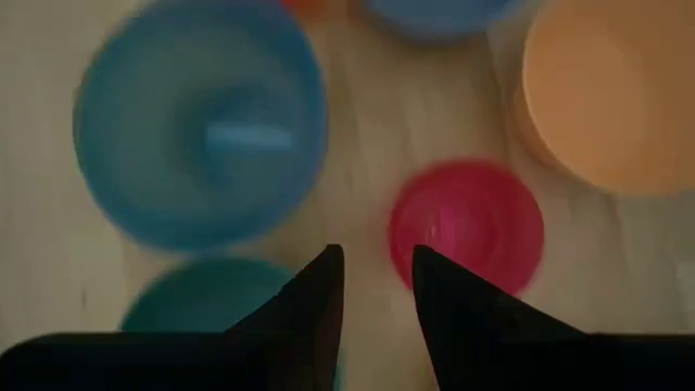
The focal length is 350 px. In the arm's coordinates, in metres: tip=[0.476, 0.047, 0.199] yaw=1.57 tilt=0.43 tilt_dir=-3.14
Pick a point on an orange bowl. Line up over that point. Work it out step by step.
Orange bowl: pixel (604, 108)
Going straight down, the gripper lands at: (363, 239)
Gap right in the picture ≈ 0.219 m
Gap up in the picture ≈ 0.117 m
Picture right, in the arm's axes = (cos(yaw), sin(yaw)) = (cos(1.57), sin(1.57)) = (0.001, 1.000)
Picture up, in the arm's axes = (-sin(yaw), cos(yaw)) = (-1.000, 0.001)
Move = gap right · picture right + gap up · picture up = 0.219 · (0.001, 1.000) + 0.117 · (-1.000, 0.001) = (-0.117, 0.219) m
New position = tip + move = (0.476, 0.047) + (-0.117, 0.219) = (0.359, 0.266) m
Distance to move = √((-0.117)² + 0.219²) = 0.248 m
Lined up before moving (within 0.02 m)? 0.248 ≥ 0.02, so no
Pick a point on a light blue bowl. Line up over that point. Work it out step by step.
Light blue bowl: pixel (201, 121)
Going straight down, the gripper lands at: (363, 239)
Gap right in the picture ≈ -0.128 m
Gap up in the picture ≈ 0.094 m
Picture right, in the arm's axes = (cos(yaw), sin(yaw)) = (cos(1.57), sin(1.57)) = (0.001, 1.000)
Picture up, in the arm's axes = (-sin(yaw), cos(yaw)) = (-1.000, 0.001)
Move = gap right · picture right + gap up · picture up = -0.128 · (0.001, 1.000) + 0.094 · (-1.000, 0.001) = (-0.094, -0.128) m
New position = tip + move = (0.476, 0.047) + (-0.094, -0.128) = (0.382, -0.081) m
Distance to move = √((-0.094)² + (-0.128)²) = 0.159 m
Lined up before moving (within 0.02 m)? 0.159 ≥ 0.02, so no
